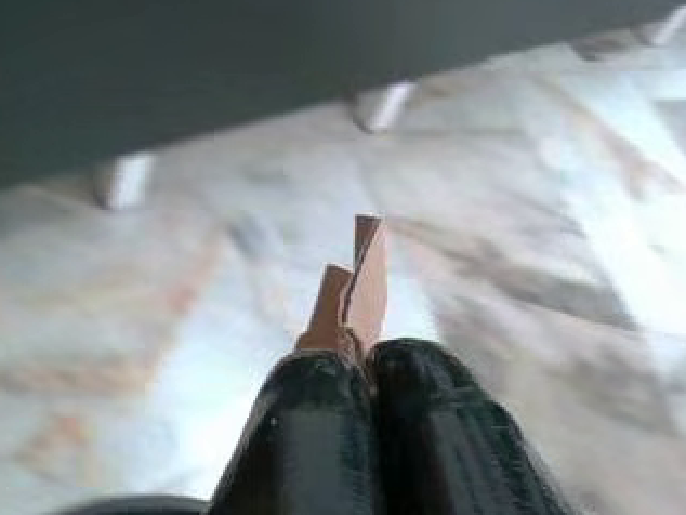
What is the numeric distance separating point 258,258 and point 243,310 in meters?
0.075

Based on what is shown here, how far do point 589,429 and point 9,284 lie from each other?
67.3cm

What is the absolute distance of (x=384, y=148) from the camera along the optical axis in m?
1.191

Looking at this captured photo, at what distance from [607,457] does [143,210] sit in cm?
60.3

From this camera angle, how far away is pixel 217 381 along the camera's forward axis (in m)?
0.894

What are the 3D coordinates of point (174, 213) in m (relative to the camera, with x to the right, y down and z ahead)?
(-0.192, -0.048, 0.992)

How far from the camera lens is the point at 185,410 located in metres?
0.864

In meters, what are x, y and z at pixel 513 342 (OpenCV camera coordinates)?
(0.205, 0.106, 1.077)

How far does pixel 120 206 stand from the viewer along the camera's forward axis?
3.133 ft

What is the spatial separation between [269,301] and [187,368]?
0.433 ft

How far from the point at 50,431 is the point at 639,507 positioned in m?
0.653

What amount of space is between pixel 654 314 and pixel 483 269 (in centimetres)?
26.1

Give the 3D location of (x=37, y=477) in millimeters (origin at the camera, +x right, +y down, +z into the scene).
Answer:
(-279, 202, 778)

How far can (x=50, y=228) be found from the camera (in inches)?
36.20

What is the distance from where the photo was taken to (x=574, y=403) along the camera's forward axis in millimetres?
1059

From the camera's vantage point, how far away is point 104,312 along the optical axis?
34.96 inches

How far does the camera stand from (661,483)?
3.399 ft

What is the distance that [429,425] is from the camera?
0.072 meters
